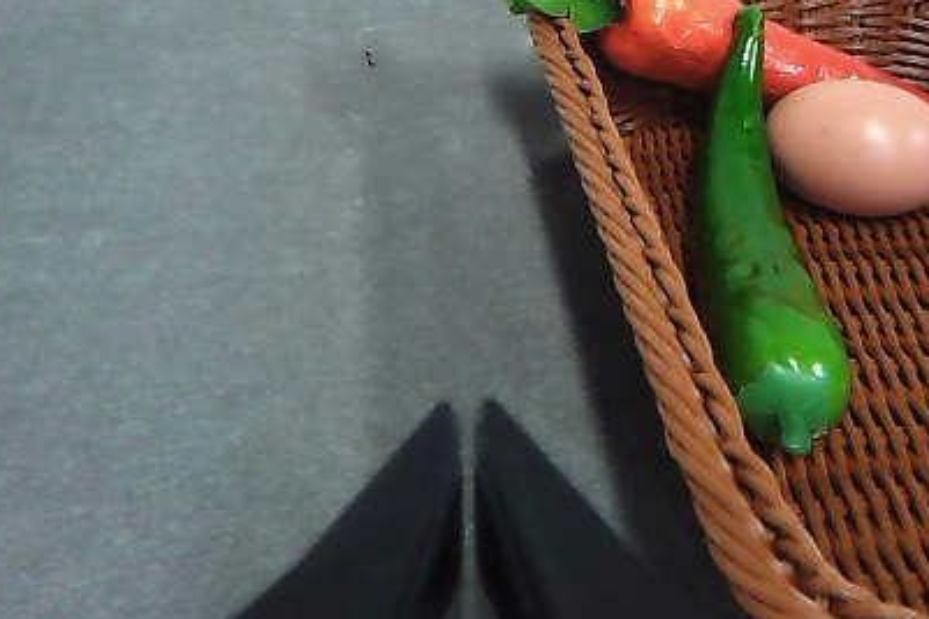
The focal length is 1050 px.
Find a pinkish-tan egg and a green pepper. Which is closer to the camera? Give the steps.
Pinkish-tan egg: at (860, 147), depth: about 33.2 cm
Green pepper: at (772, 332), depth: about 25.8 cm
Comparison: 25.8 < 33.2
Closer: green pepper
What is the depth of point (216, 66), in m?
0.468
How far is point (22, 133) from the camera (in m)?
0.415
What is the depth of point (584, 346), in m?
0.317
